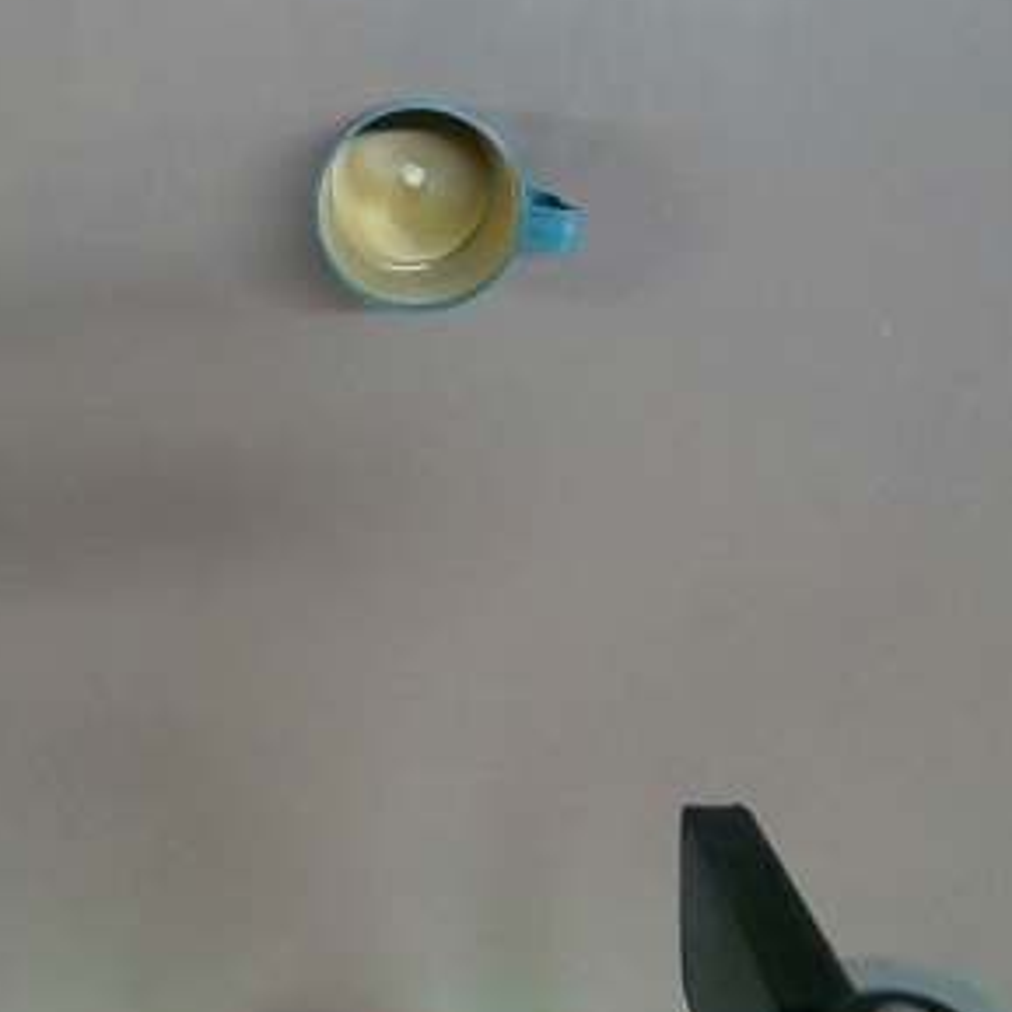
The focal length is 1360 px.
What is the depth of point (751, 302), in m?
0.629
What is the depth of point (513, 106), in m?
0.613
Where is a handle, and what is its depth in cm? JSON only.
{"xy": [555, 222], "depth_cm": 59.8}
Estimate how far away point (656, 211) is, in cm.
62.1
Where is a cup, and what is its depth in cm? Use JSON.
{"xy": [428, 211], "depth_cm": 61.8}
